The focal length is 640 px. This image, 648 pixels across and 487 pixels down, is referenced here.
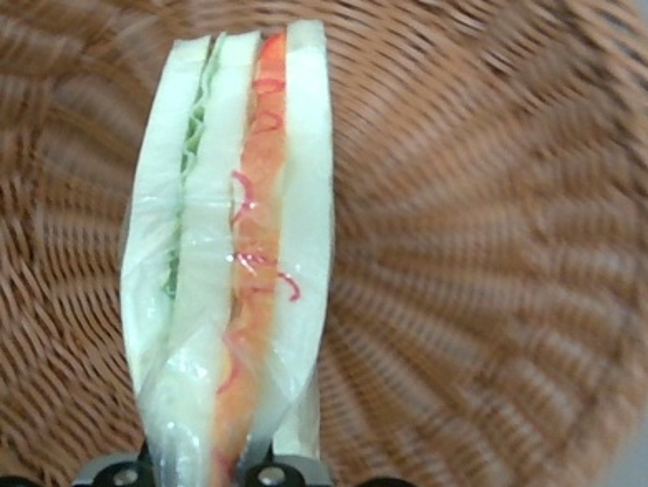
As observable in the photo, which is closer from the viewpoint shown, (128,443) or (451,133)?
(451,133)

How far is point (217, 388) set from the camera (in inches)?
5.36

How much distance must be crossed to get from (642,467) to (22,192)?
1.010 feet

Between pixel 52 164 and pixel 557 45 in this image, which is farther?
pixel 52 164

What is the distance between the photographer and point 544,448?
25.7 cm

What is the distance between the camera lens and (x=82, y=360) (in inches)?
11.25

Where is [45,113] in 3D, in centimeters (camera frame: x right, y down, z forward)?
(-11.6, -5.4, 25.6)

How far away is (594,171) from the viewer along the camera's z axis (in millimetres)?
237

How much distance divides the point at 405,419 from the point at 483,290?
0.223 ft

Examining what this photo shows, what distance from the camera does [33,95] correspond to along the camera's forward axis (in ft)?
0.82

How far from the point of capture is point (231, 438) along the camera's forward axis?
5.21 inches

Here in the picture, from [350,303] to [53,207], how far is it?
0.13 m

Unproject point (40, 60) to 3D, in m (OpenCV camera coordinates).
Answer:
(-0.112, -0.072, 0.241)

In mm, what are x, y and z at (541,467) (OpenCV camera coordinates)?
(82, 85, 254)

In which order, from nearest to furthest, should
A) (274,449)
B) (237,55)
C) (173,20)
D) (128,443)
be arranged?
(274,449)
(237,55)
(173,20)
(128,443)

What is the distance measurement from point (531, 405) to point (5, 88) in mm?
242

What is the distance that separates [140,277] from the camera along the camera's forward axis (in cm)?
15.1

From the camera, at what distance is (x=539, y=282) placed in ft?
0.88

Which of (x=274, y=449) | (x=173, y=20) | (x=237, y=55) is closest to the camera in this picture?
(x=274, y=449)

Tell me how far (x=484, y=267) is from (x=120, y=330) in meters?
0.16

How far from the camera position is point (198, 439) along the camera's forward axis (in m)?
0.13

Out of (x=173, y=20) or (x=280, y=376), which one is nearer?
(x=280, y=376)

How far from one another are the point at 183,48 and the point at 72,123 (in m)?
0.10
